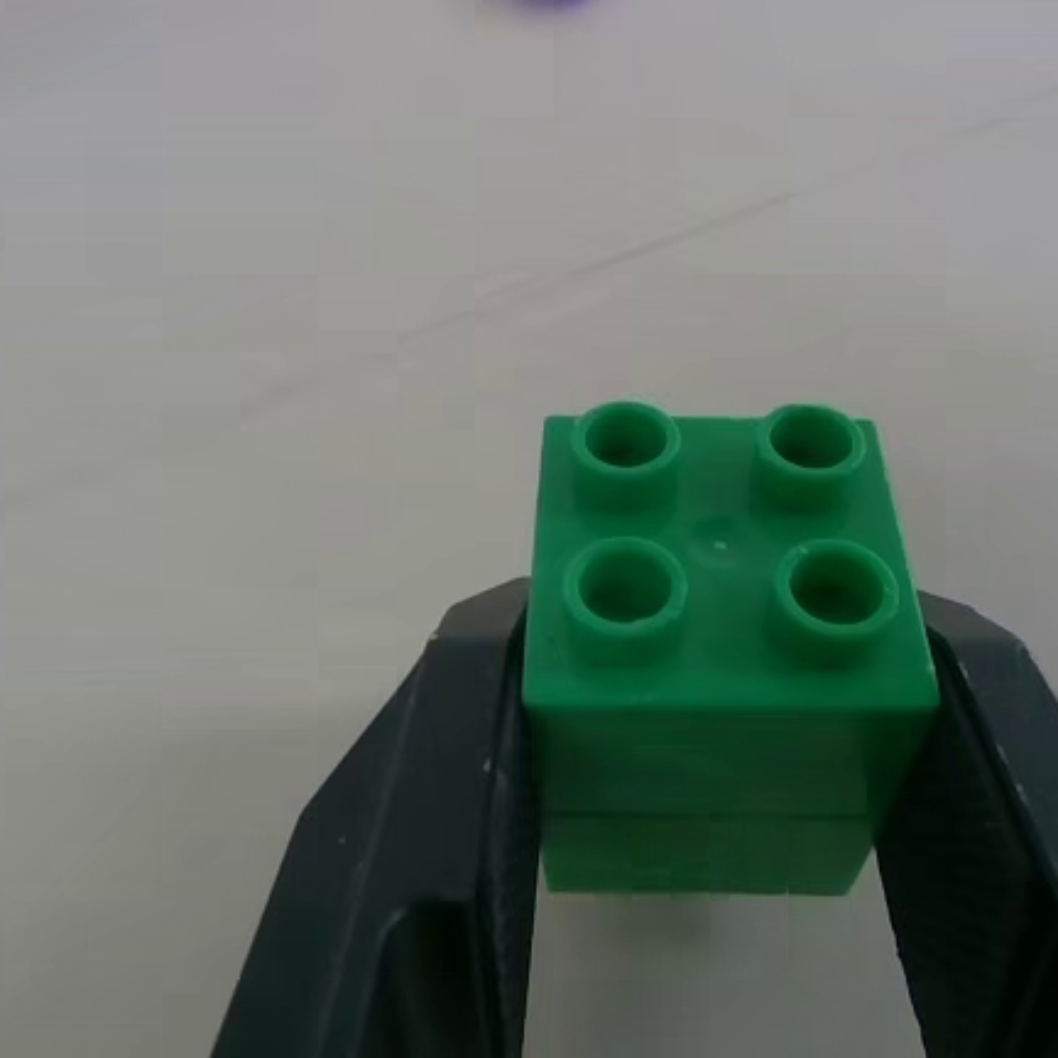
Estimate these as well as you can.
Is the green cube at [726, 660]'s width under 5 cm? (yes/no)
yes
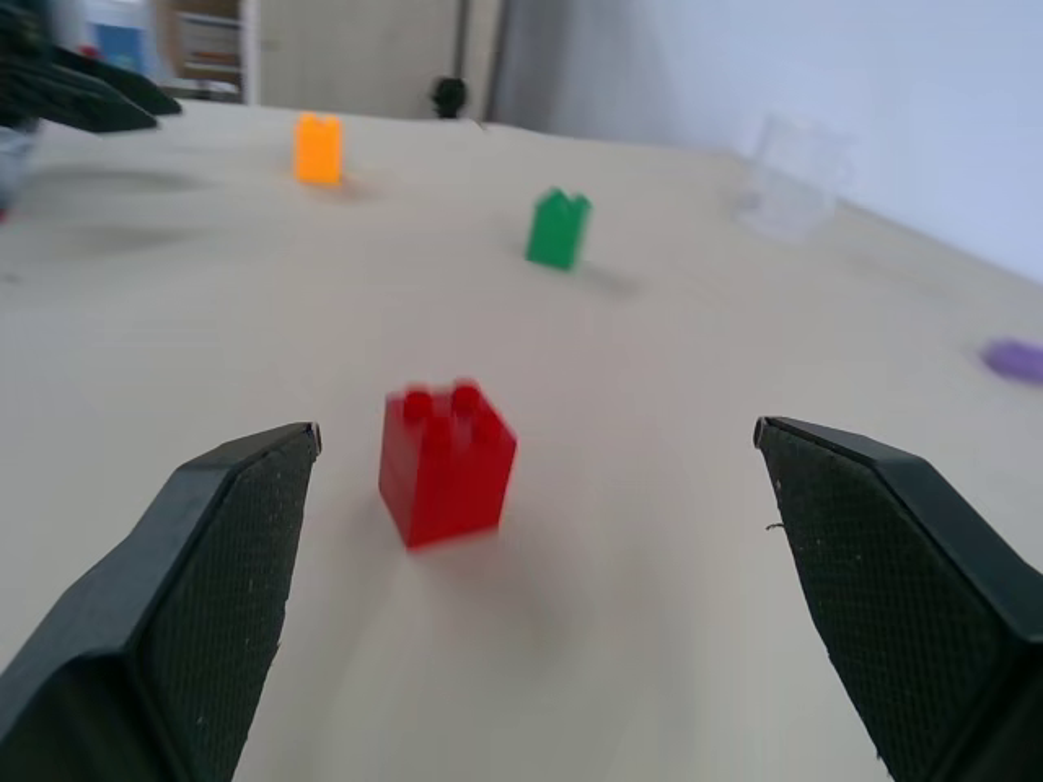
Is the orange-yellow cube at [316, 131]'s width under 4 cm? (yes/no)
yes
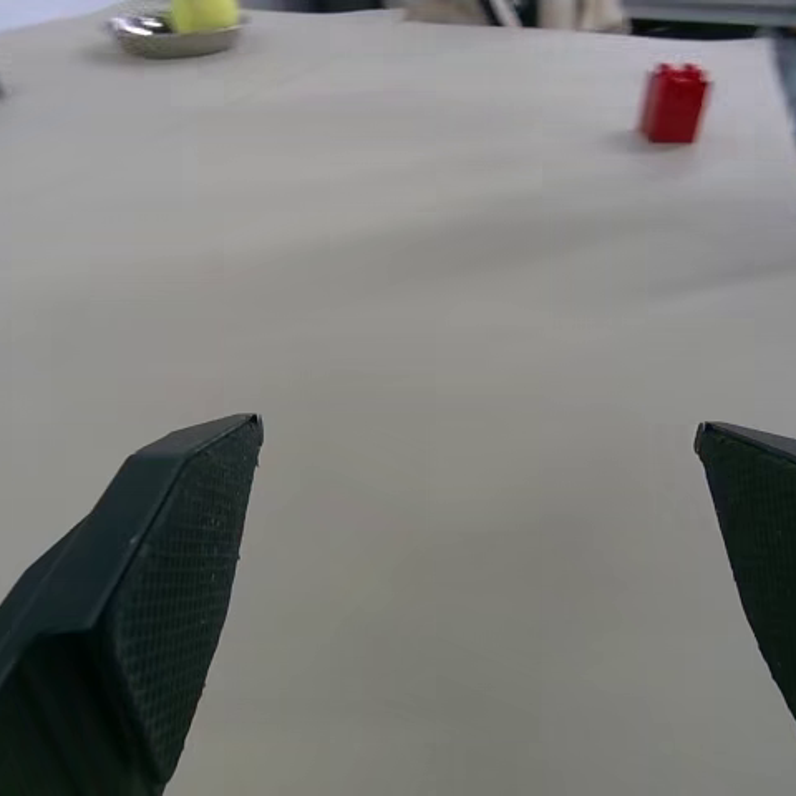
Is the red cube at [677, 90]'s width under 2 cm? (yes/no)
no
